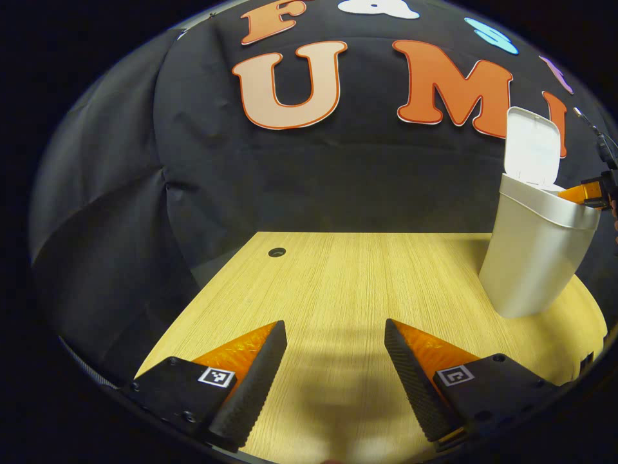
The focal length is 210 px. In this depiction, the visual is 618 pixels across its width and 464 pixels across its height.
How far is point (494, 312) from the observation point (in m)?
0.259

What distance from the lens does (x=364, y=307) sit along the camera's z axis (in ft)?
1.131

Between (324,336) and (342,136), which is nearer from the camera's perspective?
(324,336)

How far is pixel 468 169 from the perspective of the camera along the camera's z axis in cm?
39.5

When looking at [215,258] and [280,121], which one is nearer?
[280,121]

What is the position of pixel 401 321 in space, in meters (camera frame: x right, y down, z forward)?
(0.157, 0.178, 0.302)

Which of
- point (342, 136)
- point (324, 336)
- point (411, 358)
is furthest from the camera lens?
point (342, 136)

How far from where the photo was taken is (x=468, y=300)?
1.032 feet

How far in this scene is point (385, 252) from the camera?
497 mm

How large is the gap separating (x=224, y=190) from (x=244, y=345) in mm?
552

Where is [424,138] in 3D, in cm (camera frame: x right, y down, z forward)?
(27.1, -26.3, 39.5)

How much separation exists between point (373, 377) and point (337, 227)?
1.485ft

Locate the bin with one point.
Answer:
(532, 258)

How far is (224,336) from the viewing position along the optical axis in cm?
30.8

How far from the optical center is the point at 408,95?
0.335m

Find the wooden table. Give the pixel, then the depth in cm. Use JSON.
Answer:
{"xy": [341, 284], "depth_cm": 41.4}

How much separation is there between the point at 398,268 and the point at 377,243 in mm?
123

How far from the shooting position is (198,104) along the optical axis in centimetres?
41.8

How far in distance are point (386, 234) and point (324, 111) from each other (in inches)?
16.55
